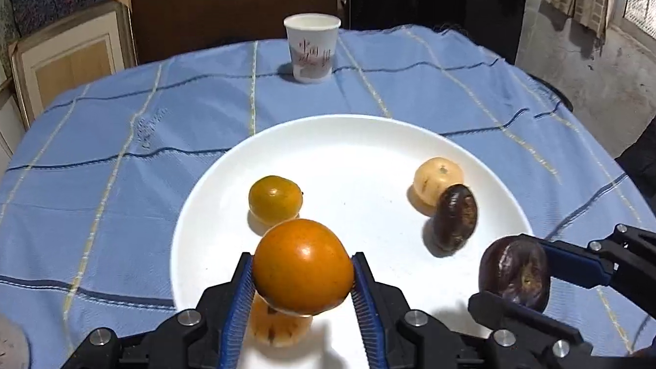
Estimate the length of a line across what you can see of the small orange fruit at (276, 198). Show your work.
True size ~ 3.7 cm
Opposite edges: (250, 209), (300, 189)
Apparent size = sqrt((300 - 250)**2 + (209 - 189)**2) = 54 px
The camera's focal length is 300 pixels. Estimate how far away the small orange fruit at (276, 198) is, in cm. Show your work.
Distance from the camera = focal length * true size / apparent size = 300 * 3.7 / 54 = 20.6 cm
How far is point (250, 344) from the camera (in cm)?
15.8
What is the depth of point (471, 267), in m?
0.194
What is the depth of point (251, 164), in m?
0.245
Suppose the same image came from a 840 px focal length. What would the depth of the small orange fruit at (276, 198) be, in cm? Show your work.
Distance from the camera = focal length * true size / apparent size = 840 * 3.7 / 54 = 57.6 cm
